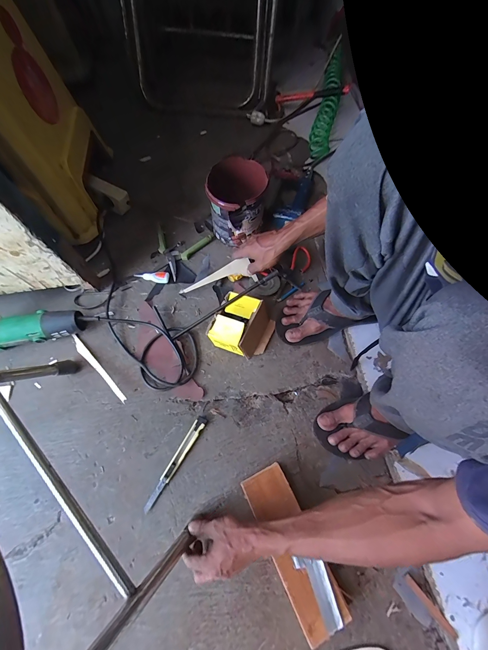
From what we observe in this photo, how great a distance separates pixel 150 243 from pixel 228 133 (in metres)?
0.504

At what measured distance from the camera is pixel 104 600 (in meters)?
0.458

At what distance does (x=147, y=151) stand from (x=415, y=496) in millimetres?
1060

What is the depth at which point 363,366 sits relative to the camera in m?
0.613

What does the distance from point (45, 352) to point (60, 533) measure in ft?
1.145

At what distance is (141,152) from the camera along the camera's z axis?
2.892ft

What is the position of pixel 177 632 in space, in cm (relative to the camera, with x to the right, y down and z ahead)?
(-10.4, 48.3, 44.4)

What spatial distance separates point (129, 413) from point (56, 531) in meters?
0.221

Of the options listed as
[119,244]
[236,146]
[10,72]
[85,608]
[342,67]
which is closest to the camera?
[85,608]

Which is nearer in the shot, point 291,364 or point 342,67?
point 291,364

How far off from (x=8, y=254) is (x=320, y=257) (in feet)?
2.207

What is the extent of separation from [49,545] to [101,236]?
67.1cm

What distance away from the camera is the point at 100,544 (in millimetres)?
377

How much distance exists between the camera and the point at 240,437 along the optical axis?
55.9 cm

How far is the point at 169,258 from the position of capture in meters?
0.721

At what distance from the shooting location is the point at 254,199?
0.614 metres

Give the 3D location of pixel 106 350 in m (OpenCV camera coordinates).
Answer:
(-0.304, 0.057, 0.626)

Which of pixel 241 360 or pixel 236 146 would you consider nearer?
pixel 241 360

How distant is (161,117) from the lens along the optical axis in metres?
0.952

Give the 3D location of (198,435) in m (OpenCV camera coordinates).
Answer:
(-0.089, 0.217, 0.556)

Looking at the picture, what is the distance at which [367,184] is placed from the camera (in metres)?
0.265

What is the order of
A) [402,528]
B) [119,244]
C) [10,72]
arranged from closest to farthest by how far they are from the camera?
[402,528] → [10,72] → [119,244]
